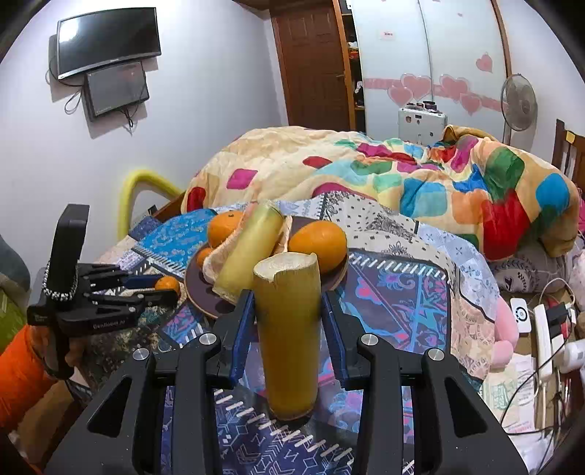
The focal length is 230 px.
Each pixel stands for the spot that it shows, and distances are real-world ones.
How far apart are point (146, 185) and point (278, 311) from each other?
144.3cm

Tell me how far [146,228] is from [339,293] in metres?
0.635

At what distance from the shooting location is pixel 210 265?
0.754ft

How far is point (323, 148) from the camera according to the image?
0.741 metres

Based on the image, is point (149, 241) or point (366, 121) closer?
point (149, 241)

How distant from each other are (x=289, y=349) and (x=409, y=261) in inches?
7.77

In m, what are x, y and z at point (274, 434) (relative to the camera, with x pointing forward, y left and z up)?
(0.119, 0.008, -0.139)

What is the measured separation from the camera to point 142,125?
106.0 centimetres

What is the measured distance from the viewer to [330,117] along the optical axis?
2287 mm

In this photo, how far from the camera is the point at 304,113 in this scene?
7.900 feet

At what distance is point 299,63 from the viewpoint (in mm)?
2010

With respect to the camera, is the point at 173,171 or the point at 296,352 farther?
the point at 173,171

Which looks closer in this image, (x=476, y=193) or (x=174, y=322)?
(x=174, y=322)

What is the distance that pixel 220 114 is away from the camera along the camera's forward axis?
166.1 cm

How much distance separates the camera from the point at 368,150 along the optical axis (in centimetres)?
82.1

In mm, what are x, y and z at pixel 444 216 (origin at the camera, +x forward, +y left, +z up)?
(397, -341, 56)

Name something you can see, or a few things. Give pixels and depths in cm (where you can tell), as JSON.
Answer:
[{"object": "rumpled patchwork quilt", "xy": [384, 172], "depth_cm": 56.1}, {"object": "standing fan", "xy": [518, 102]}, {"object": "television", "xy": [108, 40]}]

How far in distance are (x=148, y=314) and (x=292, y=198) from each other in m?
0.385
